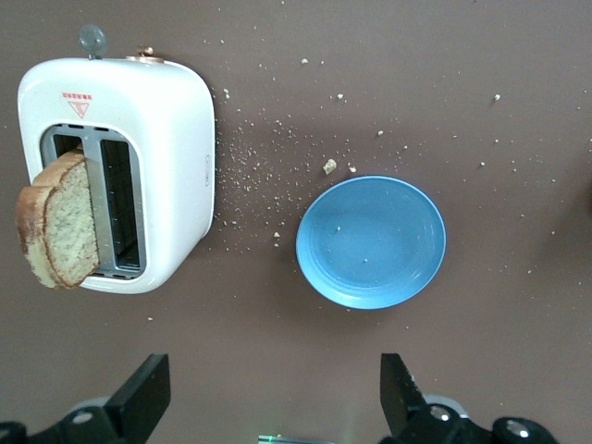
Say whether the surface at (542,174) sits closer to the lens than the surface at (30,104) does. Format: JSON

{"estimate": false}

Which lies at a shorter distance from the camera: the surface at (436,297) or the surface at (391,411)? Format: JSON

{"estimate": "surface at (391,411)"}

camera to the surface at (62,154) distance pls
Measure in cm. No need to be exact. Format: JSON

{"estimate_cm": 32}

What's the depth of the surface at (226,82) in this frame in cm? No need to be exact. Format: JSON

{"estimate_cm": 43}

